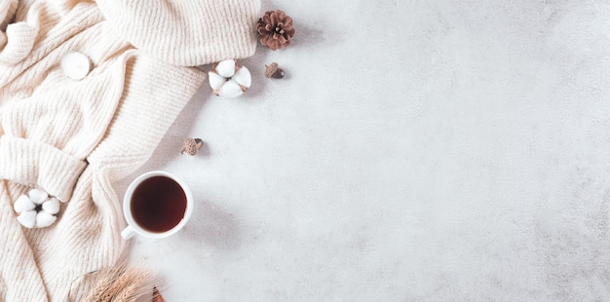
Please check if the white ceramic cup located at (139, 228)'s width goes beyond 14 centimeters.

no

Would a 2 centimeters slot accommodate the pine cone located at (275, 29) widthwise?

no

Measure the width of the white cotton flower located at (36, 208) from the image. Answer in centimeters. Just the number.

5.8

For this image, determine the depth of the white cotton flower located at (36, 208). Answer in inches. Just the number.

35.7

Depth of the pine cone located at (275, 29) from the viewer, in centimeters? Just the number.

92.3

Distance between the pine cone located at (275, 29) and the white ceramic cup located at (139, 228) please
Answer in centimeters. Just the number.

30.7

